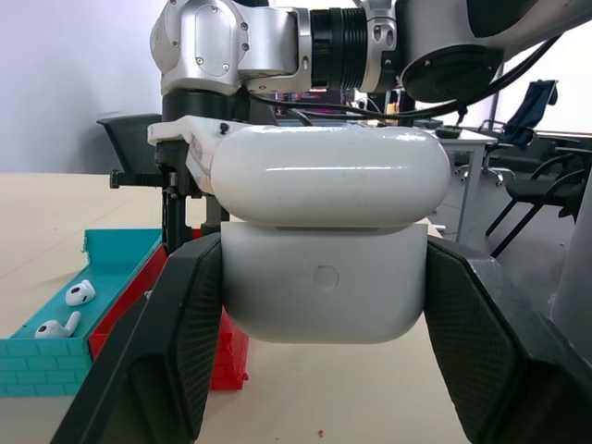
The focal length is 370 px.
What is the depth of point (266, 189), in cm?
7.5
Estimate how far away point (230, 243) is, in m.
0.09
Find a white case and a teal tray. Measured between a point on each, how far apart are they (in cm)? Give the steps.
White case: at (324, 237), depth ≈ 8.4 cm
Teal tray: at (55, 356), depth ≈ 21.8 cm
Gap in the image plane ≈ 16.9 cm
Depth gap = 21.8 − 8.4 = 13.4 cm
Straight-line distance = √(gap in the image plane² + depth gap²) = √(16.9² + 13.4²) = 21.6 cm
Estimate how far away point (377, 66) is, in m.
0.26
